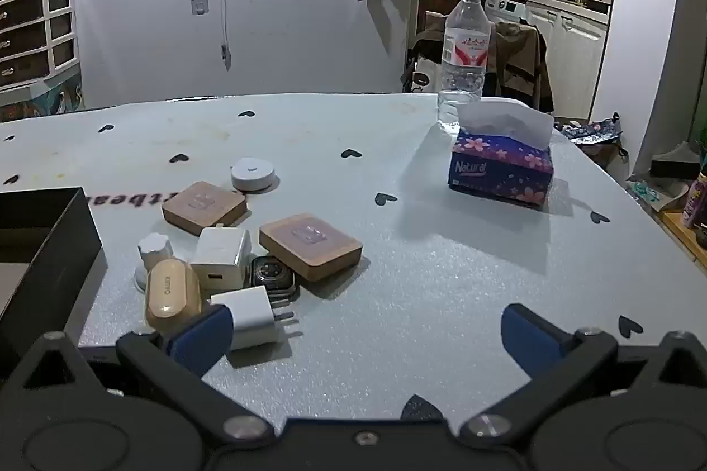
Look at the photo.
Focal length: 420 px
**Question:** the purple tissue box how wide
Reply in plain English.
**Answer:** About 0.067 meters.

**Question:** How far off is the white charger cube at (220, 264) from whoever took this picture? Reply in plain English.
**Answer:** I'd estimate 0.305 meters.

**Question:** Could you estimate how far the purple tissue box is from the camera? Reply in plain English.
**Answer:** I'd estimate 0.436 meters.

